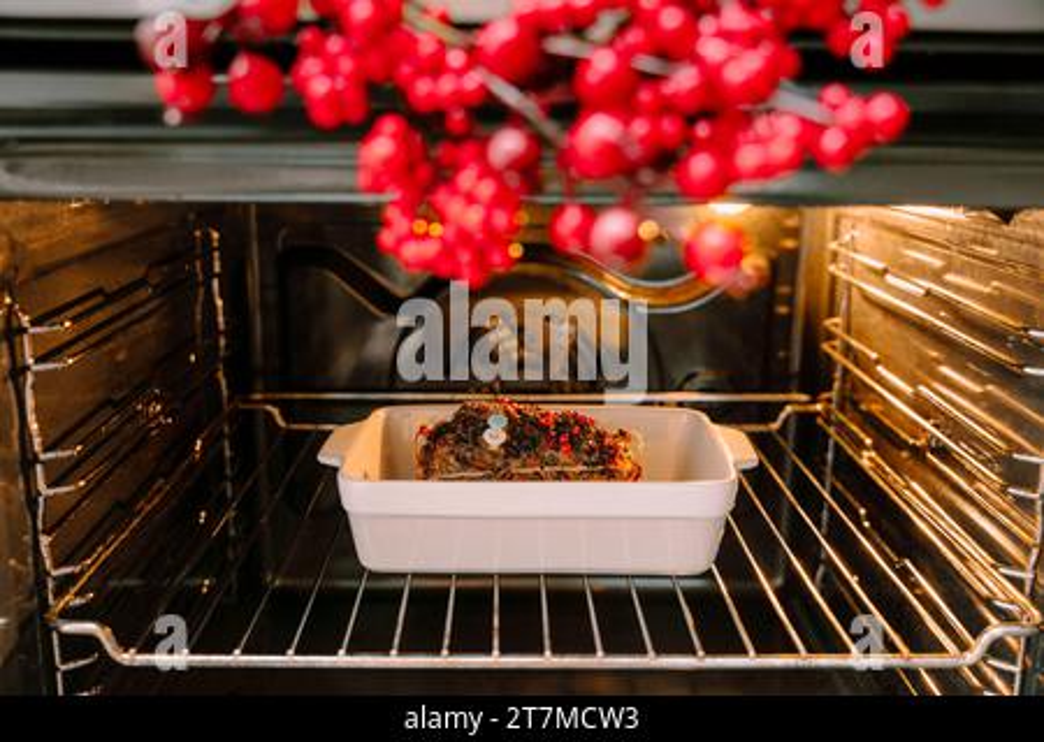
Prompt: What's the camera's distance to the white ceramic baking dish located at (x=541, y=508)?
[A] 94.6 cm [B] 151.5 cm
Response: A

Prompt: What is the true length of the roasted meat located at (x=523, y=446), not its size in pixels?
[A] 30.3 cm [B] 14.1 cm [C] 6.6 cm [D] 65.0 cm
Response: B

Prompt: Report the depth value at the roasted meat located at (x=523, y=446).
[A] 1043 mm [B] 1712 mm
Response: A

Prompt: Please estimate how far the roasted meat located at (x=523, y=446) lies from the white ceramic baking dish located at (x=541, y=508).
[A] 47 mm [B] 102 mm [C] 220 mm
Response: B

